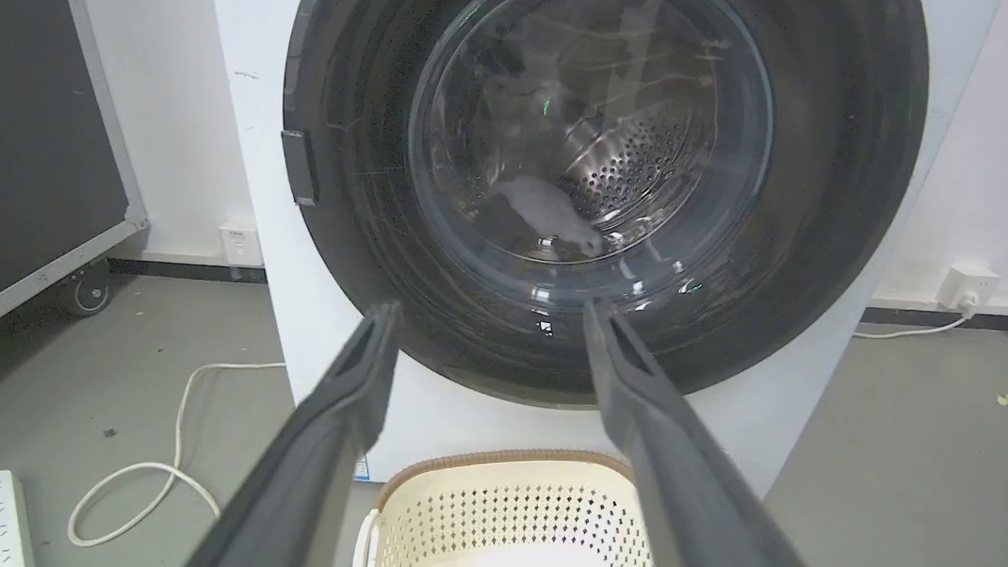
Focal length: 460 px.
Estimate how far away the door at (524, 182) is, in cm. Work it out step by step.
Actual span ≈ 47.0 cm
Endpoints: (311, 182), (907, 182)
Span in the image = 907 - 311 = 596 px
Distance from the camera = focal length · actual span / span in the image = 460 · 47.0 / 596 = 36.3 cm
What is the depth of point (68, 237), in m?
0.875
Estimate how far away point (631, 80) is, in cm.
39.8
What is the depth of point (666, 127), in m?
0.414
